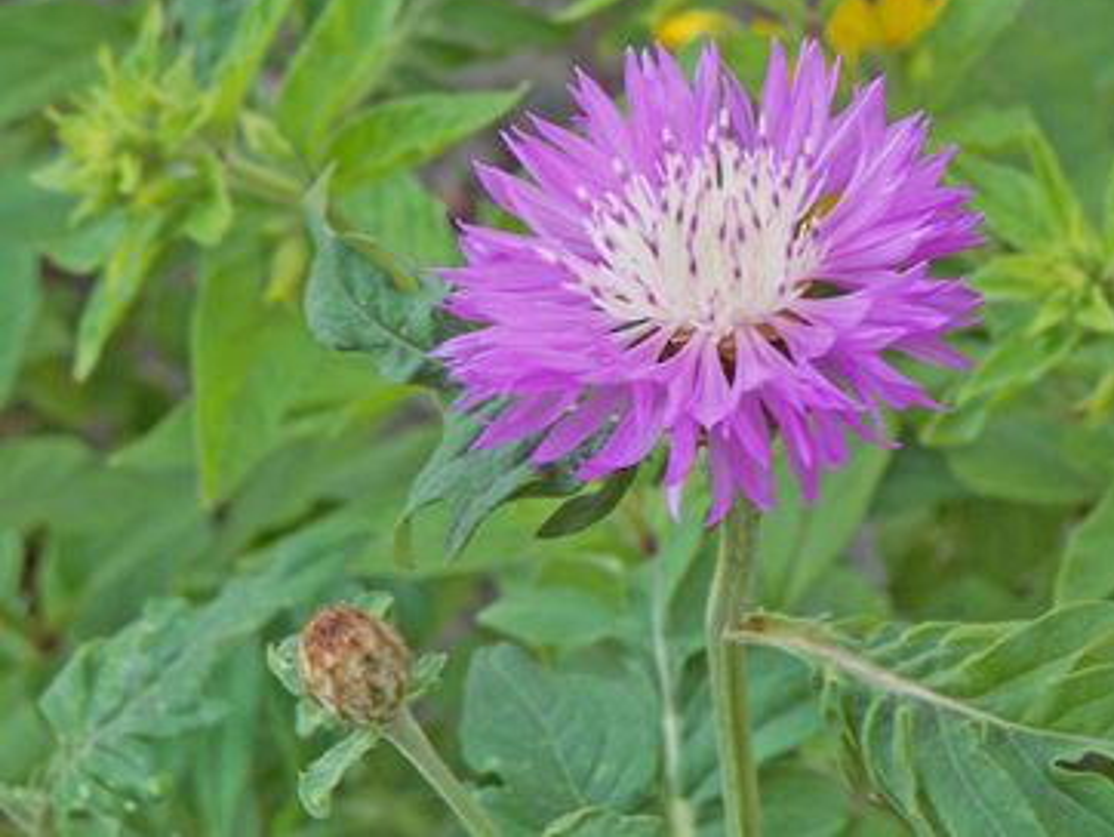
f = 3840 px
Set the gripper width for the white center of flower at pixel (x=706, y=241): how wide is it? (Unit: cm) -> About 2.6 cm
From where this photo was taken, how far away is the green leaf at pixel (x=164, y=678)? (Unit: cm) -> About 47.9 cm
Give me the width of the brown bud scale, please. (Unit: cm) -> About 1.3 cm
